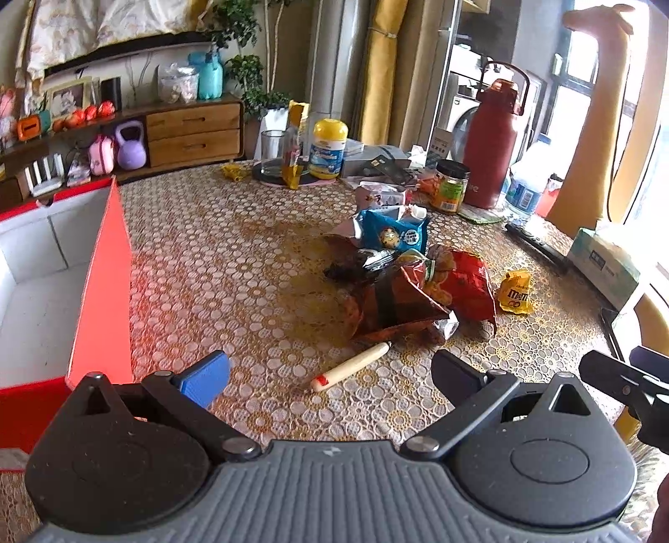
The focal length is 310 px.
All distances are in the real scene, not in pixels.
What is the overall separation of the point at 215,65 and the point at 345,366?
163.8 centimetres

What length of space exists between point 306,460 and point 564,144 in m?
2.87

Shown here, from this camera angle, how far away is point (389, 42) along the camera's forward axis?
1.25 meters

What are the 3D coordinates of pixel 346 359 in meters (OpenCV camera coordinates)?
(0.012, 0.069, 0.264)

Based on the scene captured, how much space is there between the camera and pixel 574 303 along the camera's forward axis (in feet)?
1.19

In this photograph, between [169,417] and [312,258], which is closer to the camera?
[169,417]

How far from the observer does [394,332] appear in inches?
10.58

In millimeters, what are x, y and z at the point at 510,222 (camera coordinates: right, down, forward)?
(347, -110, 537)

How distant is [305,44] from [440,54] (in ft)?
2.43

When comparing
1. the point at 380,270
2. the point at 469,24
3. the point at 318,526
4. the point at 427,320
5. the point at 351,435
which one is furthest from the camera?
the point at 469,24

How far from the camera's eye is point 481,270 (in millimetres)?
307

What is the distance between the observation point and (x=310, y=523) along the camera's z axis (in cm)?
4.1

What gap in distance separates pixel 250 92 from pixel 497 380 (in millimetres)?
1718

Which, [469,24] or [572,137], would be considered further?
[572,137]

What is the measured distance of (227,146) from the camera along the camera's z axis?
146.7 centimetres

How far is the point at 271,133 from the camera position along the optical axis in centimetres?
51.7

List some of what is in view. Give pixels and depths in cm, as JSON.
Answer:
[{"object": "open red box", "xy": [102, 301], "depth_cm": 18.0}, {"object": "yellow-lidded tub", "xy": [328, 144], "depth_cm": 50.5}, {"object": "cream-coloured sausage stick", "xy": [349, 367], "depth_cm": 24.6}, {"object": "crumpled dark red-brown bag", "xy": [393, 301], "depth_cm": 25.8}, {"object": "table", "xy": [217, 250], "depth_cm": 36.5}]

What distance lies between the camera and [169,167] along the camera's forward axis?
138.8cm
